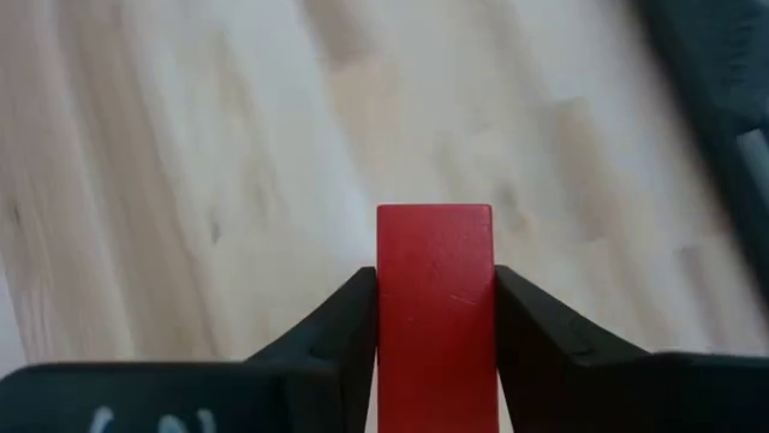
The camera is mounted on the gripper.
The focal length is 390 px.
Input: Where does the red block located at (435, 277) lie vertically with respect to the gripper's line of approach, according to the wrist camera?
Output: Up 0.9 cm.
